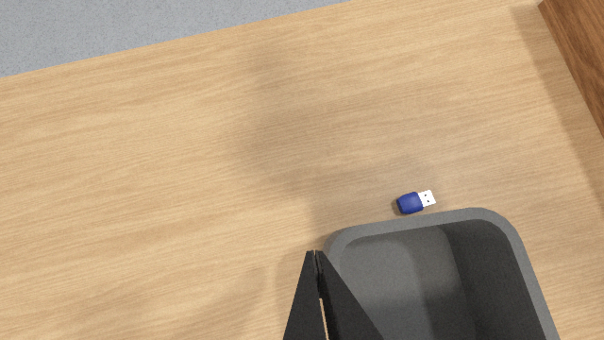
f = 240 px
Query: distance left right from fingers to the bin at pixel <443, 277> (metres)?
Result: right: 0.105m
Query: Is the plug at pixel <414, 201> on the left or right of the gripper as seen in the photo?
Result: right
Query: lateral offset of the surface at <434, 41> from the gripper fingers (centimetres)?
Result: right: 13.7cm
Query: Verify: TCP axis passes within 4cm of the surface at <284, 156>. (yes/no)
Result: no
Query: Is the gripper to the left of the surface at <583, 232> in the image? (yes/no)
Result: yes
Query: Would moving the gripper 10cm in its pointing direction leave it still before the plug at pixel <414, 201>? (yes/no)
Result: no
